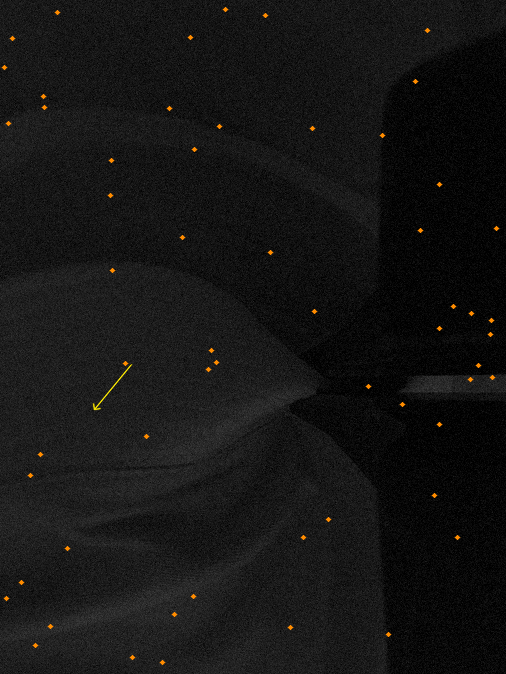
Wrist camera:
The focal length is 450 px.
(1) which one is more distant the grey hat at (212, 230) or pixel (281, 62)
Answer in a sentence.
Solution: It would be pixel (281, 62).
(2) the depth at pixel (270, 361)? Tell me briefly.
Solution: About 0.12 m from the camera.
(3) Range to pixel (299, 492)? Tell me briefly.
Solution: 0.13 m, roughly.
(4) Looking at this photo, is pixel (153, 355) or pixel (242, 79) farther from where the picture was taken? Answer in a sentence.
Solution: I'd go with pixel (242, 79).
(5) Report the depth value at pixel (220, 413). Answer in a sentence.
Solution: It's 0.11 m away.
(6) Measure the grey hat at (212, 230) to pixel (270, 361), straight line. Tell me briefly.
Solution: ~0.07 m
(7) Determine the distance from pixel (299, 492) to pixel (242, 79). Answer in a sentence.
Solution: The distance is about 0.22 m.
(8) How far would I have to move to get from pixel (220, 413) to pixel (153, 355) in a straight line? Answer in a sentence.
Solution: That's roughly 0.02 m.
